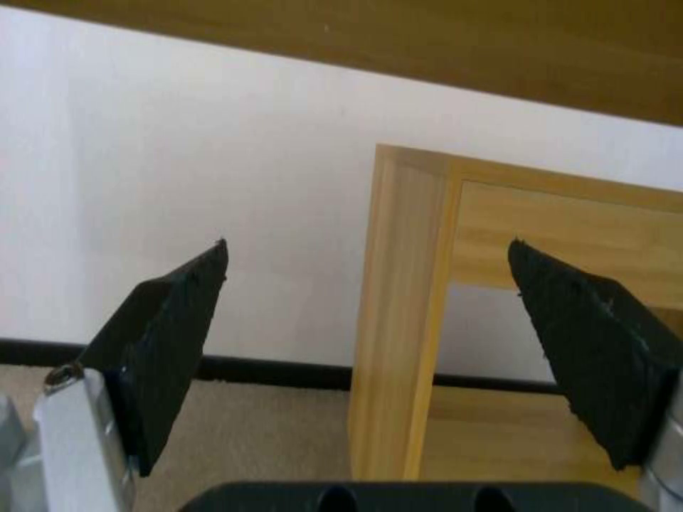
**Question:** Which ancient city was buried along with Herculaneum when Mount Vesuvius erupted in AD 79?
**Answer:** The Roman city of Pompeii was buried in that eruption.

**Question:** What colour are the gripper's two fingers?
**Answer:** Black

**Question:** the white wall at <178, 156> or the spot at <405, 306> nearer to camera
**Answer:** spot at <405, 306>

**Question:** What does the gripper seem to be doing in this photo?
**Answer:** It is held open, facing a piece of wooden furniture, with nothing in its grasp.

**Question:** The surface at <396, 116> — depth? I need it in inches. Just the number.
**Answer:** 29.8

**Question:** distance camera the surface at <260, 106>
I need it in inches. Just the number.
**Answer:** 28.8

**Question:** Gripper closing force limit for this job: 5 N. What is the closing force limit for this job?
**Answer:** 5 N

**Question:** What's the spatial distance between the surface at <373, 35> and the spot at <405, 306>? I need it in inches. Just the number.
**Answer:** 10.9

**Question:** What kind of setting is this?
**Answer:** Indoors, beside a wall and carpeted floor

